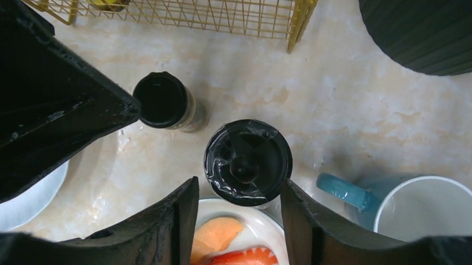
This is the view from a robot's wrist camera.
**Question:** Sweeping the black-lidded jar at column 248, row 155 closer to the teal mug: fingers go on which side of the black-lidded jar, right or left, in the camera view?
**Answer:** Left.

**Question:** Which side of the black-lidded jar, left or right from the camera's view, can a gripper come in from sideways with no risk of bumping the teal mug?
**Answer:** Left.

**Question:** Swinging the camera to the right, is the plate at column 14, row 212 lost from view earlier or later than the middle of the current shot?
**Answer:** Earlier.

